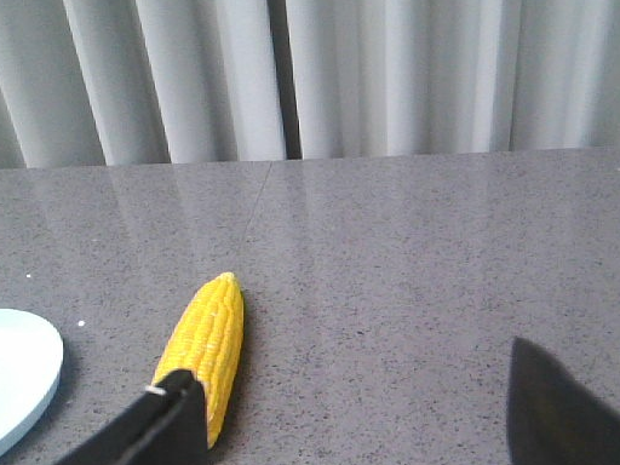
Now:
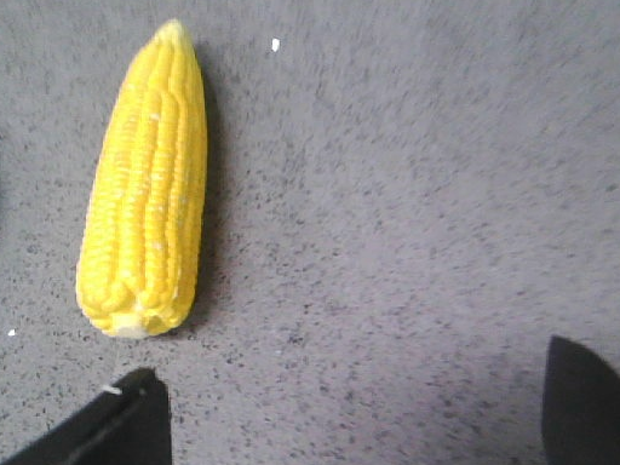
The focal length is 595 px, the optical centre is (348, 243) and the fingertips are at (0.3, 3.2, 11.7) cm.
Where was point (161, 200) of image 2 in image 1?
[211, 359]
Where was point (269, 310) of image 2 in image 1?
[272, 453]
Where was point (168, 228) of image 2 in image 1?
[213, 376]
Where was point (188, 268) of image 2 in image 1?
[221, 406]
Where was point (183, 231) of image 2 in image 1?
[222, 382]
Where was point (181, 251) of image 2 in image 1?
[218, 393]
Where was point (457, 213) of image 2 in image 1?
[415, 394]
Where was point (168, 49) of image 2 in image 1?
[225, 283]
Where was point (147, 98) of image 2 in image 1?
[209, 305]
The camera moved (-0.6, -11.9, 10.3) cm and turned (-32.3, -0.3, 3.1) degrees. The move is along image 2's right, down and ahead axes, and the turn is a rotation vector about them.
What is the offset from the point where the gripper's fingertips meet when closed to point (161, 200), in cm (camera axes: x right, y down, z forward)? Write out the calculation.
In image 1: (211, 359)
Lens distortion: small
Corrected for the turn = (211, 359) rotated by (32.3, 0.3, -3.1) degrees = (205, 20)
Disparity in y = 20 - 200 = -180 px
Pixels from centre = 20 - 243 = -223 px
Depth = (focal length * move down - pixels from centre * move ahead) / disparity = (595 * (-11.9) - (-223) * 10.3) / (-180) = (-7080.5 - (-2296.9)) / (-180) = -4783.6 / (-180) = 26.6 cm
Right of the camera = (x - centre x) * depth / focal length = (161 - 348) * 26.6 / 595 = -8.4 cm
Down from the camera = (y - centre y) * depth / focal length = (200 - 243) * 26.6 / 595 = -1.9 cm
Offset = (right, down, depth) - fingertips = (-8.4, -1.9, 26.6) - (0.3, 3.2, 11.7) = (-8.7, -5.1, 14.9) cm
Would closing now pinch that exact spot? no
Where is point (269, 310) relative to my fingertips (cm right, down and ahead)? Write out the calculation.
In image 1: (272, 453)
Lens distortion: small
Corrected for the turn = (272, 453) rotated by (32.3, 0.3, -3.1) degrees = (280, 111)
Disparity in y = 111 - 310 = -199 px
Pixels from centre = 111 - 243 = -132 px
Depth = (focal length * move down - pixels from centre * move ahead) / disparity = (595 * (-11.9) - (-132) * 10.3) / (-199) = (-7080.5 - (-1359.6)) / (-199) = -5720.9 / (-199) = 28.7 cm
Right of the camera = (x - centre x) * depth / focal length = (269 - 348) * 28.7 / 595 = -3.8 cm
Down from the camera = (y - centre y) * depth / focal length = (310 - 243) * 28.7 / 595 = 3.2 cm
Offset = (right, down, depth) - fingertips = (-3.8, 3.2, 28.7) - (0.3, 3.2, 11.7) = (-4.1, 0.0, 17.0) cm
Would closing now pinch that exact spot? no
